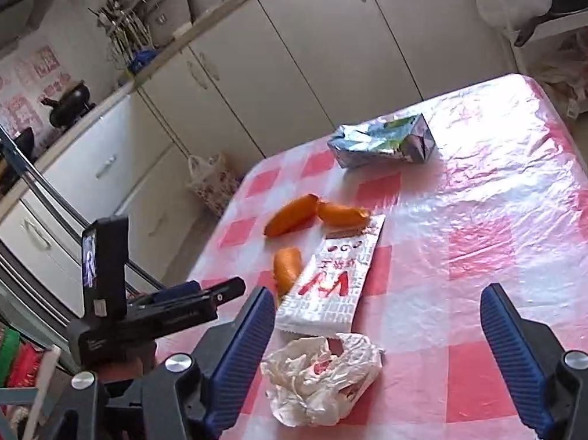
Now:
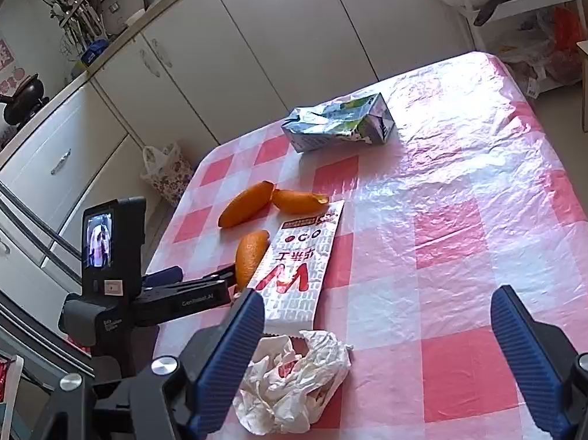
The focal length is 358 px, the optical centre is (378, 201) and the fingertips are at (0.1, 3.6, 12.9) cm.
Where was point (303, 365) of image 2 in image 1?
[337, 364]
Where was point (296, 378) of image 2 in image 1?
[330, 375]
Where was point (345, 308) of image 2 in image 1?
[380, 314]
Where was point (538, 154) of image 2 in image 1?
[568, 175]
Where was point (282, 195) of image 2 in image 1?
[326, 207]
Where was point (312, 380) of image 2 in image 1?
[344, 377]
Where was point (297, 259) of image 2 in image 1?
[338, 267]
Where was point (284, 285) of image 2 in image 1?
[325, 290]
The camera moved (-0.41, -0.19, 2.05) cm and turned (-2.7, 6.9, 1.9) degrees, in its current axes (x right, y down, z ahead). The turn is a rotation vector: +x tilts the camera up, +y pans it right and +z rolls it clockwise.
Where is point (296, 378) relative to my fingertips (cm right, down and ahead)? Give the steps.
Match in image 1: (330, 375)
Lens distortion: too large to triangulate
Estimated depth ≈ 19.3 cm
Right of the camera ≈ -4.9 cm
Down from the camera ≈ 10.7 cm
From the fingertips = (right, down, depth) - fingertips = (-4.9, 10.7, 19.3) - (0.1, 3.6, 12.9) = (-5.0, 7.1, 6.4) cm
Would the fingertips close on that exact spot? no
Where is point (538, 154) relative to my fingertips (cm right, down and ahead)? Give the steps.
Match in image 1: (568, 175)
Lens distortion: too large to triangulate
Estimated depth ≈ 28.9 cm
Right of the camera ≈ 14.0 cm
Down from the camera ≈ -4.2 cm
From the fingertips = (right, down, depth) - fingertips = (14.0, -4.2, 28.9) - (0.1, 3.6, 12.9) = (13.9, -7.8, 16.0) cm
Would the fingertips close on that exact spot? no
